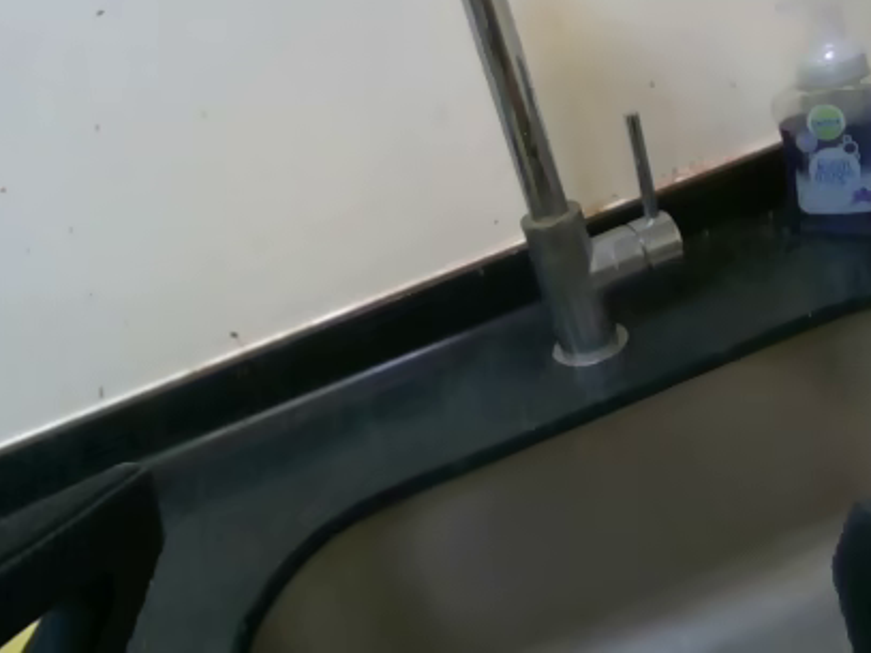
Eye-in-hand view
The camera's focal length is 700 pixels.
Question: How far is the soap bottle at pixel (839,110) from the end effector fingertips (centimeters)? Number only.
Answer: 44

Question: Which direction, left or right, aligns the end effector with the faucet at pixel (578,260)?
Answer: right

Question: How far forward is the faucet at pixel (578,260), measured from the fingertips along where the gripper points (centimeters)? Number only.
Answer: 30

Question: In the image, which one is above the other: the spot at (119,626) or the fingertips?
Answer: the fingertips

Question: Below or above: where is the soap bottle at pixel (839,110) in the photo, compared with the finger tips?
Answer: above

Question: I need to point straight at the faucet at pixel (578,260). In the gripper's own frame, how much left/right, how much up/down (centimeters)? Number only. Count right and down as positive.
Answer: 4, 11

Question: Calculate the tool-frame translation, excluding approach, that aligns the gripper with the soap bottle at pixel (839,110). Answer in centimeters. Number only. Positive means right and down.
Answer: 22, 4

